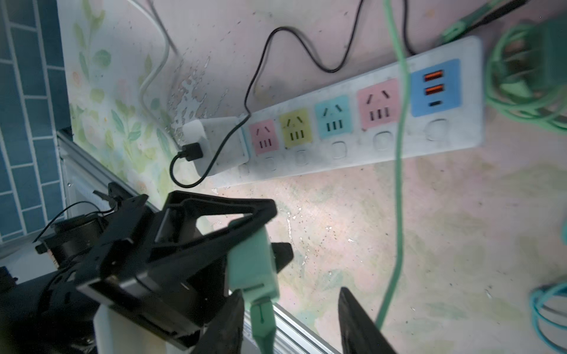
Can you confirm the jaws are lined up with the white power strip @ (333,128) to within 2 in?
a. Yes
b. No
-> b.
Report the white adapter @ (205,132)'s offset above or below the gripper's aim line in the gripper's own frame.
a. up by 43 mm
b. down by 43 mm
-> a.
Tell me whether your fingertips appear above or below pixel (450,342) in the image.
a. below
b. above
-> b.
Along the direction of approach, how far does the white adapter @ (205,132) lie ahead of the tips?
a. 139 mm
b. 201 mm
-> a.
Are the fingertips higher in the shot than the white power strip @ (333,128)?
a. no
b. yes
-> a.
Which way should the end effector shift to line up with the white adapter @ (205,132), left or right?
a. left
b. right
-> a.
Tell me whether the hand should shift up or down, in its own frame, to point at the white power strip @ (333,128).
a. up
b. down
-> a.
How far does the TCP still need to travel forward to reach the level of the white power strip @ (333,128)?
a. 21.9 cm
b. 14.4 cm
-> b.
